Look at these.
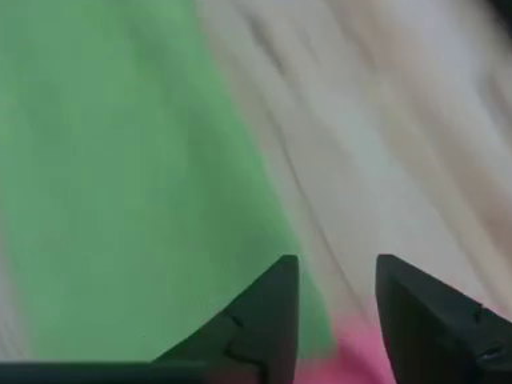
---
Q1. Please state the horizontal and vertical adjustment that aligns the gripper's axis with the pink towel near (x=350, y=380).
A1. Right: 1.0 cm / down: 7.0 cm

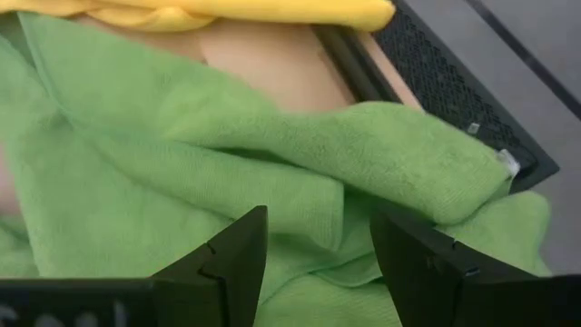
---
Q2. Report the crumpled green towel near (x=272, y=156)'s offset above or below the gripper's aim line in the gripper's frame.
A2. Up: 0.4 cm

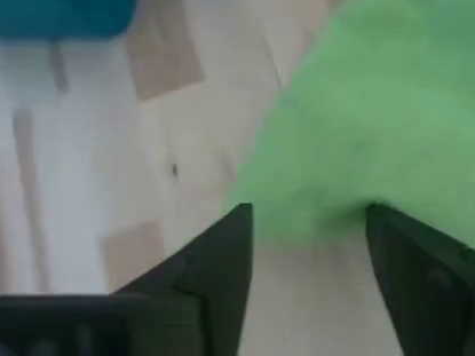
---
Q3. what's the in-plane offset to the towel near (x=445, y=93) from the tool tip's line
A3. Right: 6.9 cm / up: 2.1 cm

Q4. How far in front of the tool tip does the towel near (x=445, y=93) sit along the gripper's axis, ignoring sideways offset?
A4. Roughly 7.6 cm

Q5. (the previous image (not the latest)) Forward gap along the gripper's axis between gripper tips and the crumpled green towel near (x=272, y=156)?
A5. Roughly 5.6 cm

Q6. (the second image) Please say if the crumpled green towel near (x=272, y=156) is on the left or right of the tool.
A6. Left

